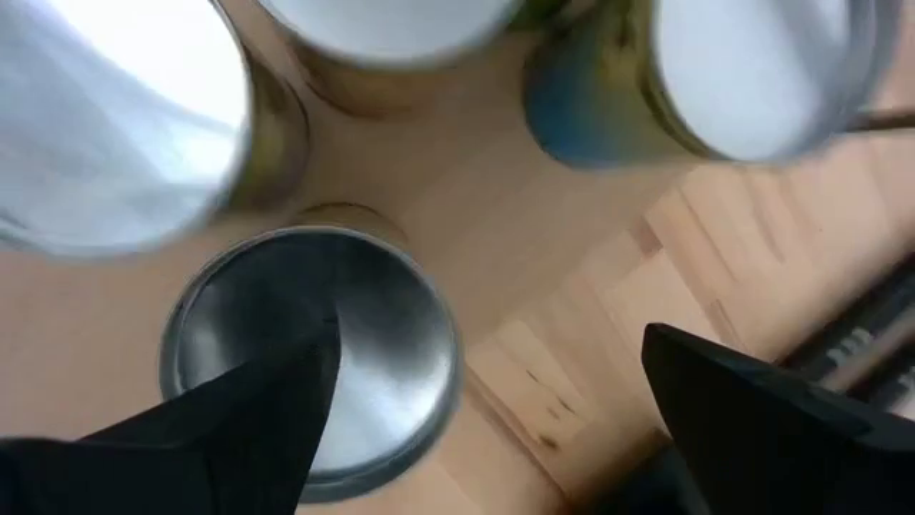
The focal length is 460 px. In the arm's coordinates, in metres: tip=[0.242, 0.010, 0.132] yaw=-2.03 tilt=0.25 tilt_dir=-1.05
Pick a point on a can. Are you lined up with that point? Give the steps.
Can: at (709, 79)
Where the gripper would land: (446, 267)
Gap right in the image ≈ 0.054 m
Gap up in the image ≈ 0.062 m
Image right, in the arm's axes = (cos(yaw), sin(yaw)) = (cos(-2.03), sin(-2.03)) = (-0.443, -0.896)
Image up, in the arm's axes = (-sin(yaw), cos(yaw)) = (0.896, -0.443)
Move = gap right * image right + gap up * image up = 0.054 * (-0.443, -0.896) + 0.062 * (0.896, -0.443) = (0.032, -0.076) m
New position = tip + move = (0.242, 0.010) + (0.032, -0.076) = (0.274, -0.066) m
Length of the move = sqrt(0.032^2 + (-0.076)^2) = 0.082 m
Lined up (within 0.02 m)? 0.082 >= 0.02, so no
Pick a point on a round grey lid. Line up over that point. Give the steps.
Round grey lid: at (125, 95)
Where the gripper would land: (446, 267)
Gap right in the image ≈ -0.079 m
Gap up in the image ≈ 0.054 m
Image right, in the arm's axes = (cos(yaw), sin(yaw)) = (cos(-2.03), sin(-2.03)) = (-0.443, -0.896)
Image up, in the arm's axes = (-sin(yaw), cos(yaw)) = (0.896, -0.443)
Move = gap right * image right + gap up * image up = -0.079 * (-0.443, -0.896) + 0.054 * (0.896, -0.443) = (0.083, 0.047) m
New position = tip + move = (0.242, 0.010) + (0.083, 0.047) = (0.325, 0.057) m
Length of the move = sqrt(0.083^2 + 0.047^2) = 0.095 m
Already lined up (within 0.02 m)? 0.095 >= 0.02, so no
